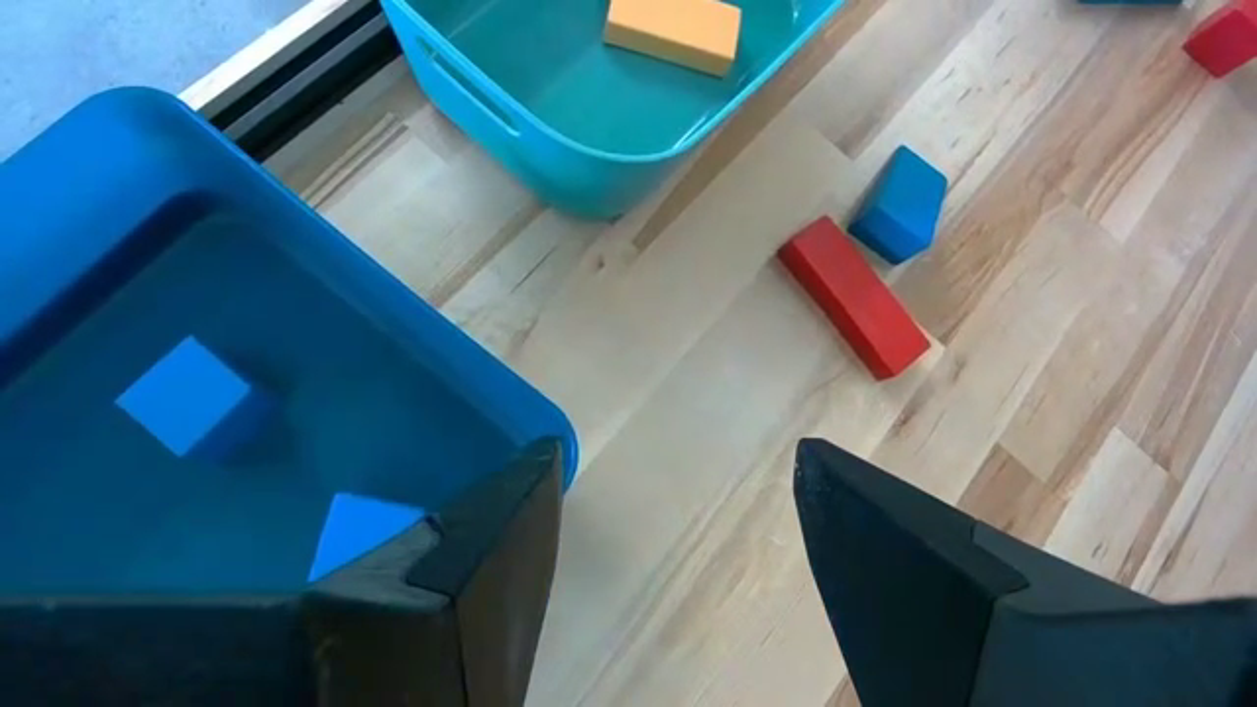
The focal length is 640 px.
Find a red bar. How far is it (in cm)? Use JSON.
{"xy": [853, 297], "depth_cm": 27.7}
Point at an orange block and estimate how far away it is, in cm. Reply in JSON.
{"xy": [674, 30], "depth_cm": 28.7}
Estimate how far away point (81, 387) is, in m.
0.228
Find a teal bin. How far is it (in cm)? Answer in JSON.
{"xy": [570, 146], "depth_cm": 19.8}
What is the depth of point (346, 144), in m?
0.268
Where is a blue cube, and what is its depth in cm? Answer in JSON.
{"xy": [904, 203], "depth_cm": 28.7}
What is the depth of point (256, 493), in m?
0.231
